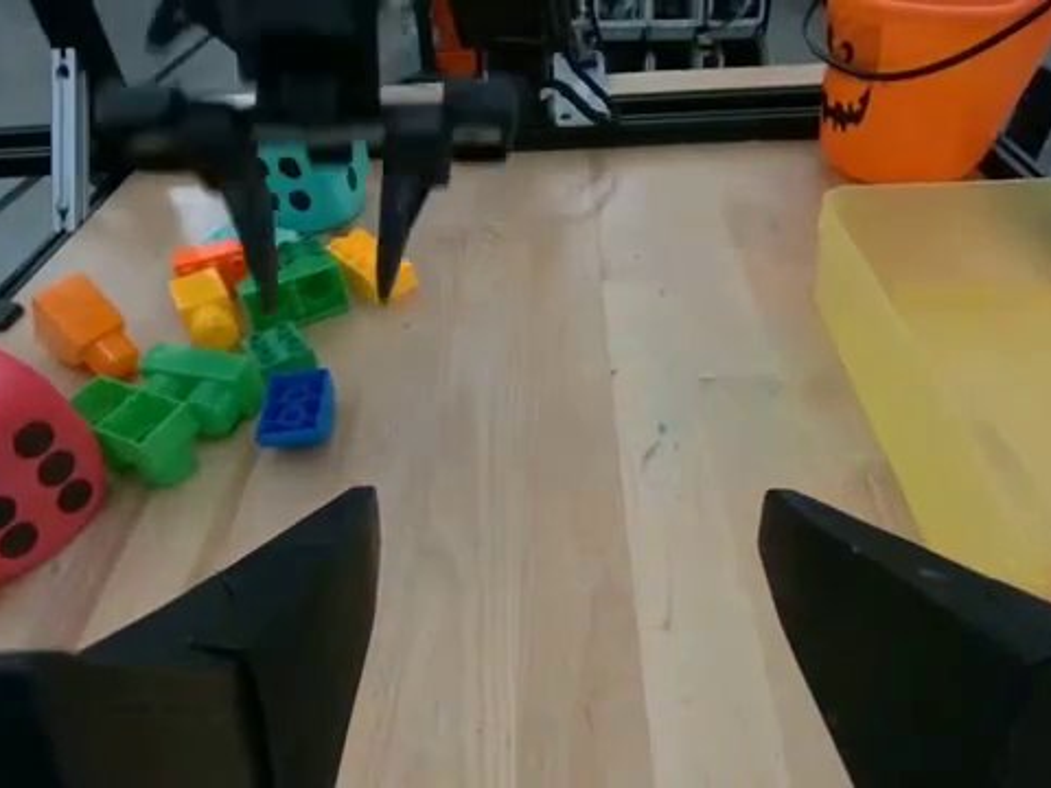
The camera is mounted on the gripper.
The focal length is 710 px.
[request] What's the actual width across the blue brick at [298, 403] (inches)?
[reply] 1.5 inches
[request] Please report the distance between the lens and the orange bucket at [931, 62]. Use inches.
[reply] 17.2 inches
